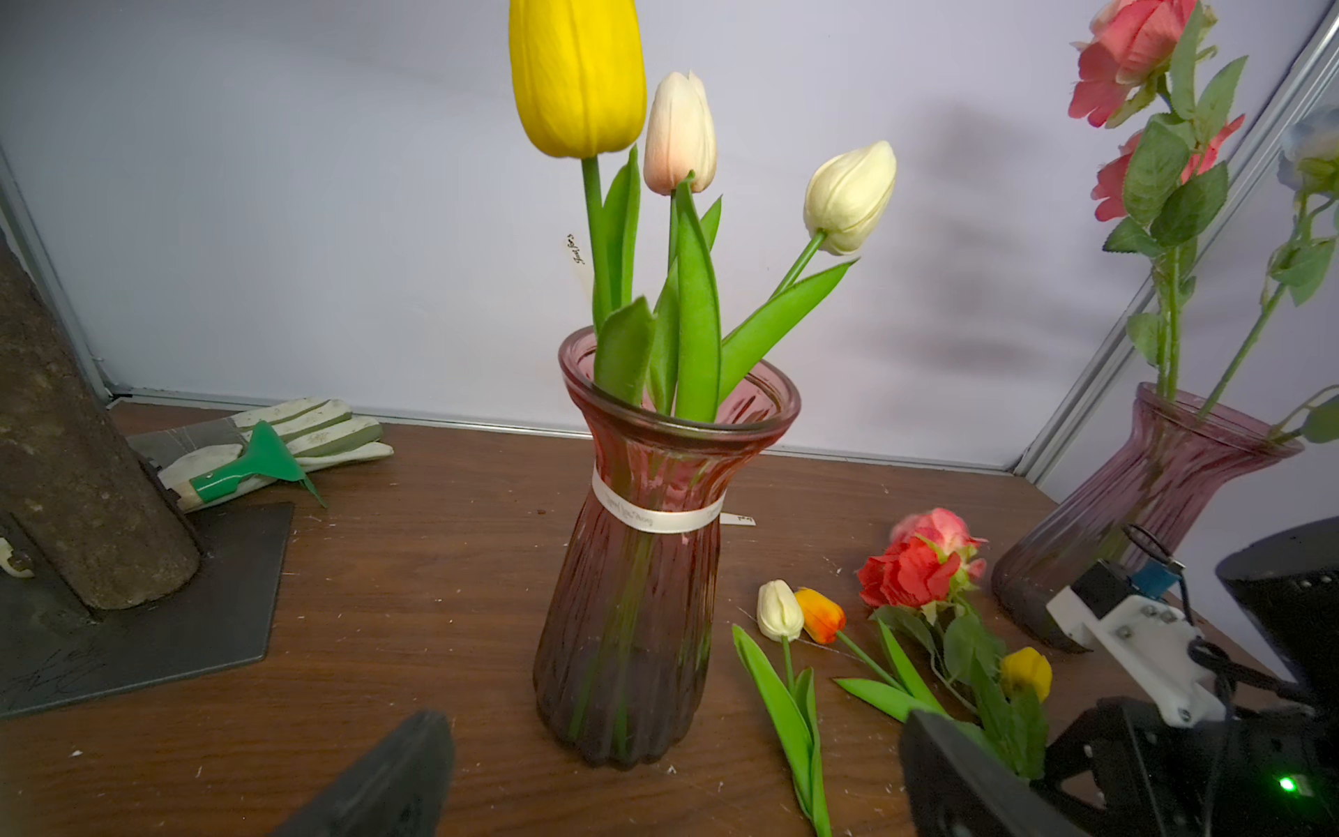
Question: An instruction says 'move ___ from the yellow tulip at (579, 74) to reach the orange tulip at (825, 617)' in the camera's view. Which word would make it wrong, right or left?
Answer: left

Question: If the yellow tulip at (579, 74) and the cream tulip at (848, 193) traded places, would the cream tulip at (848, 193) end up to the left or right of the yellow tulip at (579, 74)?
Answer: left

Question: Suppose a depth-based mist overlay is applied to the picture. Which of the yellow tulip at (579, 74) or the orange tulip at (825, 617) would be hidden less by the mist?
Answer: the yellow tulip

